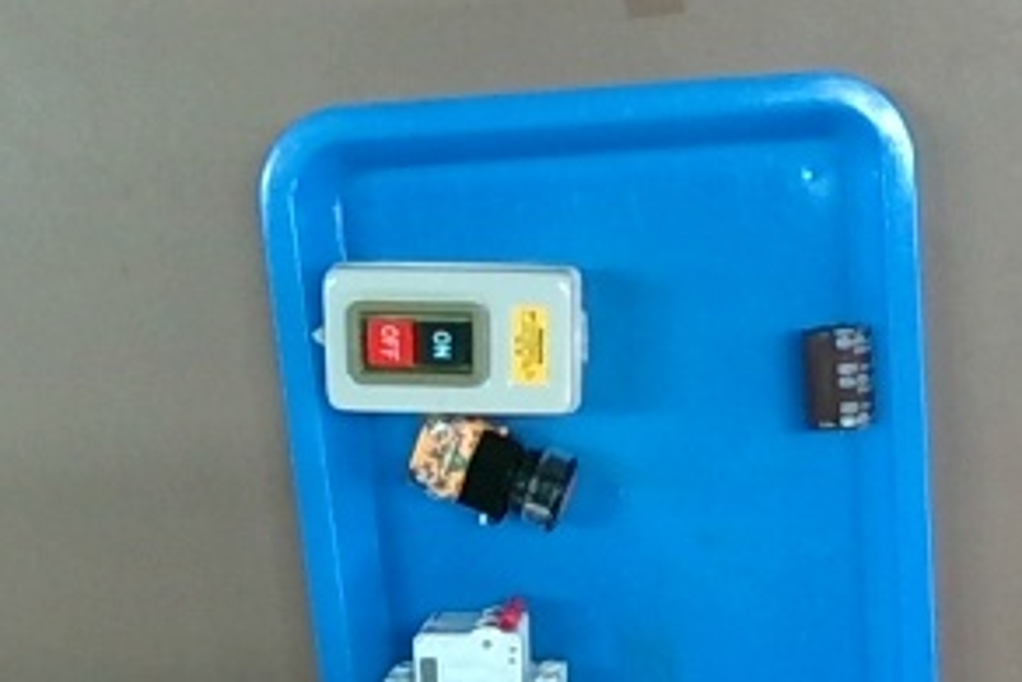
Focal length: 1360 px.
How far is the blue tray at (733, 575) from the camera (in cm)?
57.0
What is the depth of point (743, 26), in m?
0.561
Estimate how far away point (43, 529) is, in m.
0.600
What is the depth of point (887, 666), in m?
0.605
